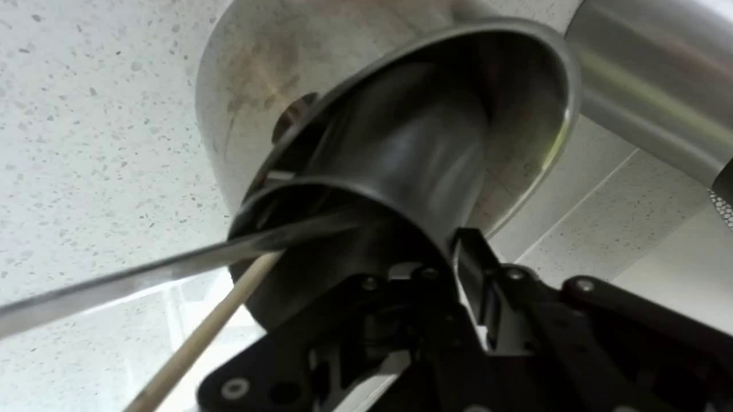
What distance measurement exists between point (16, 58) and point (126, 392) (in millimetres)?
335

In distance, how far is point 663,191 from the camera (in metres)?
0.523

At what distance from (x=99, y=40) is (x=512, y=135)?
0.189 meters

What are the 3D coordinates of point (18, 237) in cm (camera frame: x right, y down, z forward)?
(-18.8, 1.6, 22.6)

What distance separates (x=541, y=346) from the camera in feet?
0.293

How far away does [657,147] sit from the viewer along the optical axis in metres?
0.301

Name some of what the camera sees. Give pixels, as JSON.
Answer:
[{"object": "metal server", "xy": [172, 269]}, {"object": "thin wooden stick", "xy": [205, 332]}, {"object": "silver cup", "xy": [404, 146]}]

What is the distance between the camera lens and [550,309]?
100mm

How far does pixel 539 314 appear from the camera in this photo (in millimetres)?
98

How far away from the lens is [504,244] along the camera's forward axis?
576 mm

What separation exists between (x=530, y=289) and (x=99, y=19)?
0.190 meters

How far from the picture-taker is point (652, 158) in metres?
0.533

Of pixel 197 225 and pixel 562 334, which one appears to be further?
pixel 197 225

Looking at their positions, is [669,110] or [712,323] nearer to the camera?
[669,110]

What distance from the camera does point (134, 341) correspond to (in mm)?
341

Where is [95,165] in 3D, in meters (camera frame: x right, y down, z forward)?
(-0.141, -0.022, 0.216)

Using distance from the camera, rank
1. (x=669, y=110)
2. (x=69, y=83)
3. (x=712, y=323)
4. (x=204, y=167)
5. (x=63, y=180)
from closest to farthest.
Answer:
(x=69, y=83)
(x=63, y=180)
(x=204, y=167)
(x=669, y=110)
(x=712, y=323)

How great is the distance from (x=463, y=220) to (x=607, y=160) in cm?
44.7
